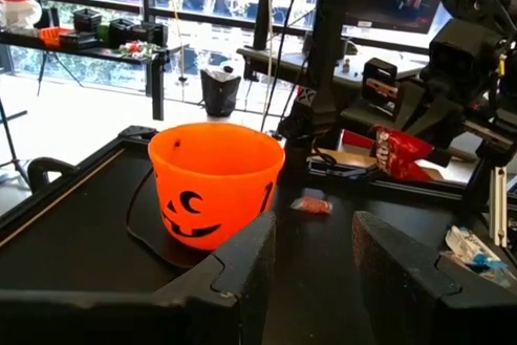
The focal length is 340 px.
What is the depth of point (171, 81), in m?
3.51
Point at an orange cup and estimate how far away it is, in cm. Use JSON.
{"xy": [218, 160], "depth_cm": 53.9}
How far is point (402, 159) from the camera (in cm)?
31.1
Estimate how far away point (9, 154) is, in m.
2.21
